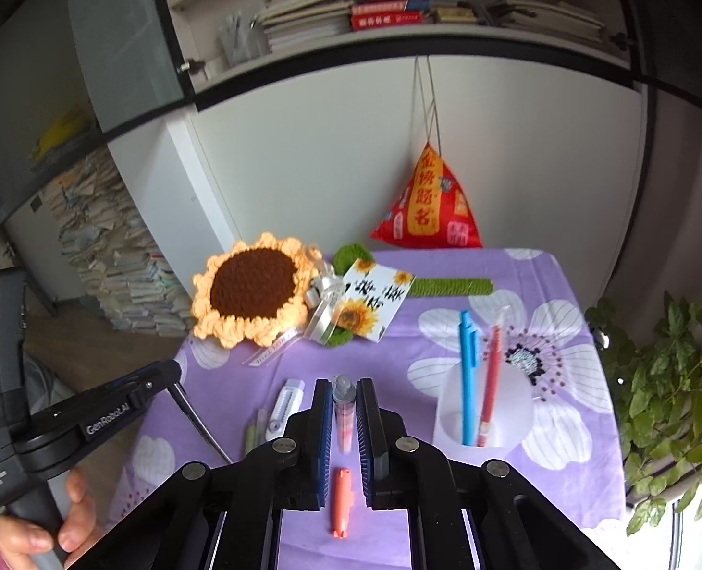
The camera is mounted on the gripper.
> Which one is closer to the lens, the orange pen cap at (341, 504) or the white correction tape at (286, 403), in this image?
the orange pen cap
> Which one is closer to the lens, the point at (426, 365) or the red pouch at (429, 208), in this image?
the point at (426, 365)
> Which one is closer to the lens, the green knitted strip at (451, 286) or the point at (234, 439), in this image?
the point at (234, 439)
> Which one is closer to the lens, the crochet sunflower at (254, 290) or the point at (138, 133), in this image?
the crochet sunflower at (254, 290)
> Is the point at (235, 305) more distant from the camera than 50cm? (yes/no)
no
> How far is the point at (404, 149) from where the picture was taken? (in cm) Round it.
55cm
